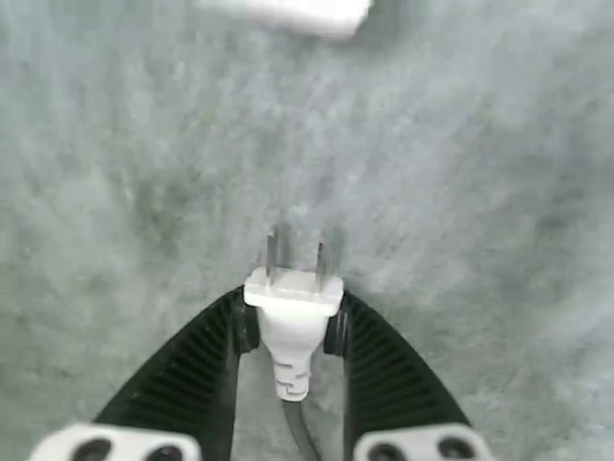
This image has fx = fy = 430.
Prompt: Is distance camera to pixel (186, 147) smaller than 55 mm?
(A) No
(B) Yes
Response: A

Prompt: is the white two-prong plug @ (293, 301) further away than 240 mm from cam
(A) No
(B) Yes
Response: A

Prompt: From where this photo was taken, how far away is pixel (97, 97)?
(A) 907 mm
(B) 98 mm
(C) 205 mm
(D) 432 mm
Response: B

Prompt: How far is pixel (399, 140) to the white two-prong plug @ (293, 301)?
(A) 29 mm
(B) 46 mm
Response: B

